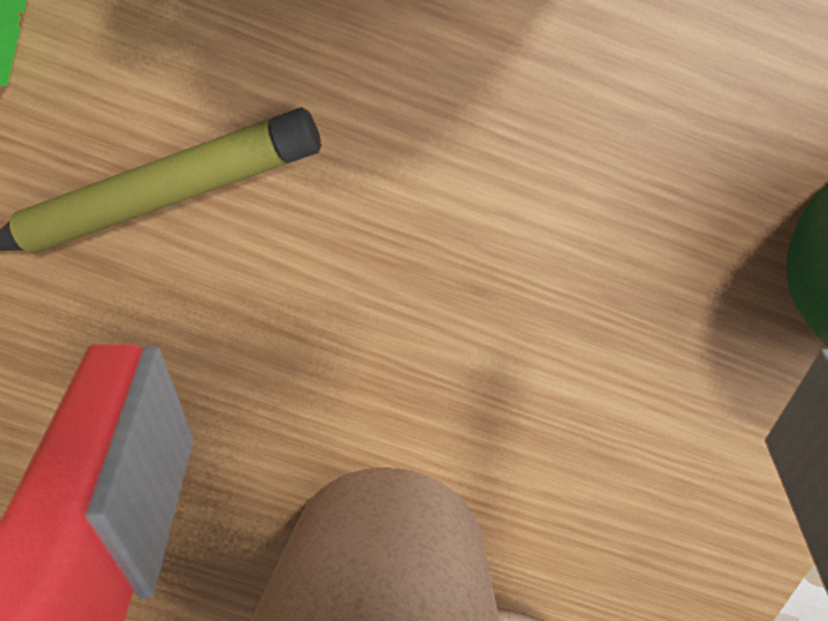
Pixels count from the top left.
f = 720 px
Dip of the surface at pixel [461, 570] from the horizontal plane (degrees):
85
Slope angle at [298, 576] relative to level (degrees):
85
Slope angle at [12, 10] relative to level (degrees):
90
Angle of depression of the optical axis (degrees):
69
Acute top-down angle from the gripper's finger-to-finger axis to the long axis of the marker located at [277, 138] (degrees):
20
